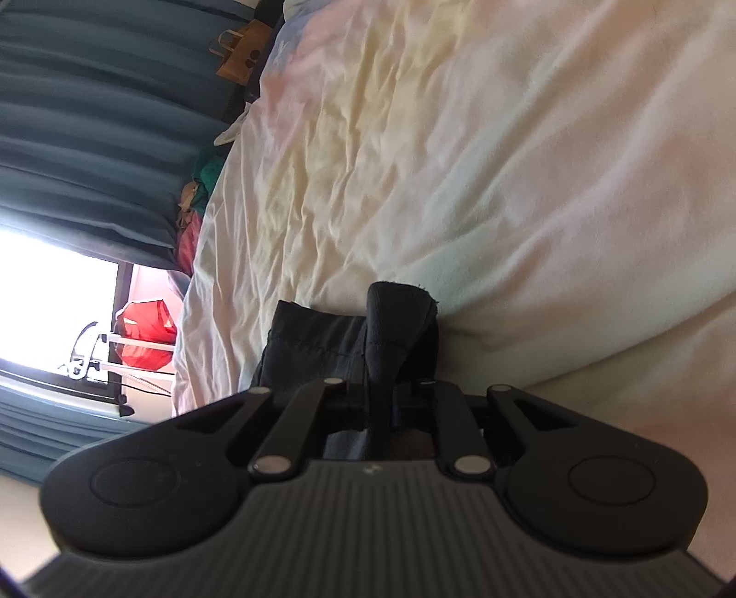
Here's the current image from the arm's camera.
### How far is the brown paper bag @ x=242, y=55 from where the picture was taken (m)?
1.189 meters

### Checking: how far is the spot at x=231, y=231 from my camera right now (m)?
0.509 meters

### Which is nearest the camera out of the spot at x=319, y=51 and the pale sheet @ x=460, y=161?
The pale sheet @ x=460, y=161

